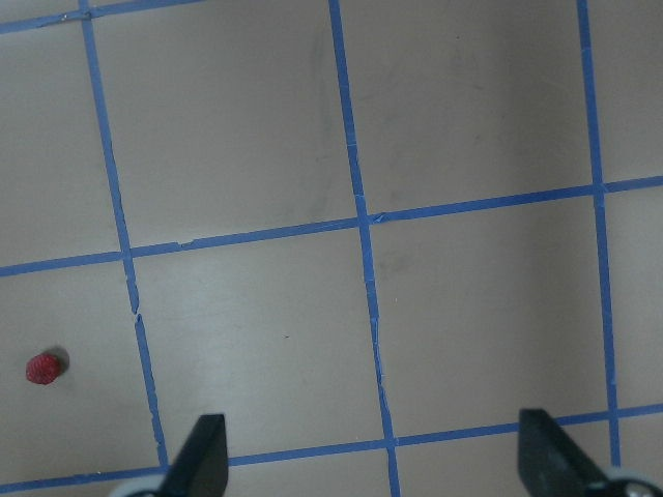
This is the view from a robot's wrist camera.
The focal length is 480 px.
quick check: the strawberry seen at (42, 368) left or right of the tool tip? left
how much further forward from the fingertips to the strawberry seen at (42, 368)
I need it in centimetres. ~30.9 cm
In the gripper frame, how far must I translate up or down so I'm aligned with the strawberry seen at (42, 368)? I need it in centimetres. down by 9.3 cm
